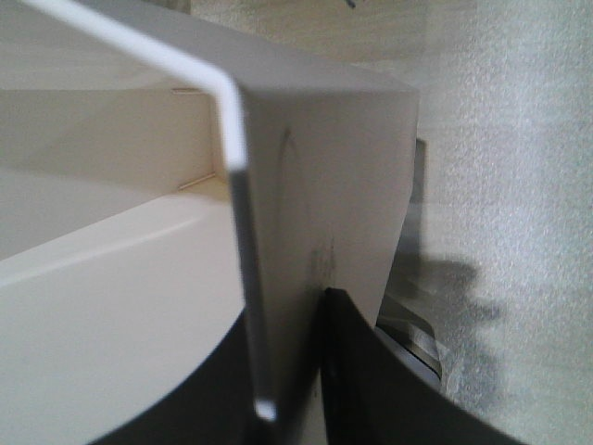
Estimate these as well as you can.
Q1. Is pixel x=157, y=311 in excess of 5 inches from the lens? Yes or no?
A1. Yes

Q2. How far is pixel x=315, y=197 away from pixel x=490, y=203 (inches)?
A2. 25.5

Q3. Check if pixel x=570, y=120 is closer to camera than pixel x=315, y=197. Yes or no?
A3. No

